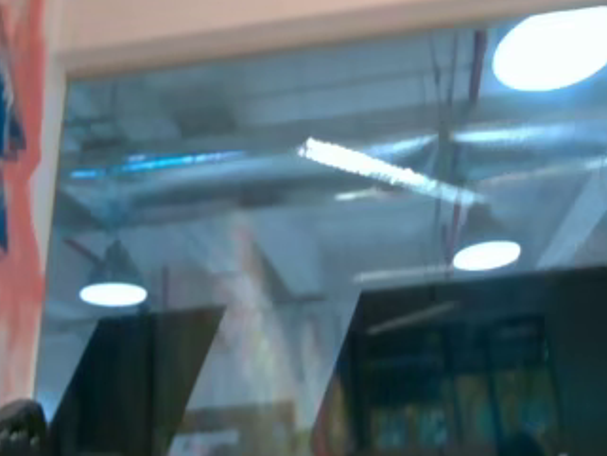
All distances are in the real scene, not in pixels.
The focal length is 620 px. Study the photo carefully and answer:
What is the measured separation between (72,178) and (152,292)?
0.30 meters

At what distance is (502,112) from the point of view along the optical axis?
4.111ft

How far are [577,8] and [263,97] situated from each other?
1.990ft

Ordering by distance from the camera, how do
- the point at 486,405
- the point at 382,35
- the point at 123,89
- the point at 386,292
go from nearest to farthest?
the point at 486,405 → the point at 386,292 → the point at 382,35 → the point at 123,89

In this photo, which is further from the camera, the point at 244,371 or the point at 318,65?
the point at 318,65

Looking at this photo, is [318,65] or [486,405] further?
[318,65]

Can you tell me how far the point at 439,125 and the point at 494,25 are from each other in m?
0.26

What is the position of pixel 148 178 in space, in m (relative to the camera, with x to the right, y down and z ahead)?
(-0.301, -0.096, 1.215)

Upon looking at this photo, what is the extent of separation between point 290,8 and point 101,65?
0.37m

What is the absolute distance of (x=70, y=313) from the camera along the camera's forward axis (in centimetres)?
99.2

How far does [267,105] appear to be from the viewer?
4.090 feet

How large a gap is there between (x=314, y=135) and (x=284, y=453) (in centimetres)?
67.0

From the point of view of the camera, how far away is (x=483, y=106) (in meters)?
1.24

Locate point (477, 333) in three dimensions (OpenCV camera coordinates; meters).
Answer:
(0.257, 0.156, 0.895)

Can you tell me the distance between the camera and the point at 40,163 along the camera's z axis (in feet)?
3.40

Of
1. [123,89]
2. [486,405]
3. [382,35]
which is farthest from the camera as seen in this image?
[123,89]

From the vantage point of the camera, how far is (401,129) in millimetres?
1305

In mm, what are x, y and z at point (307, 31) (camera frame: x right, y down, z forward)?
(7, -349, 1086)

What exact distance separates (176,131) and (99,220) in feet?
0.86

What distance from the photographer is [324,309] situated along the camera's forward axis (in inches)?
37.19

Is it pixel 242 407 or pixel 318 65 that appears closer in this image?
pixel 242 407

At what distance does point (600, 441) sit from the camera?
81.4cm

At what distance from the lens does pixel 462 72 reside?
1168mm
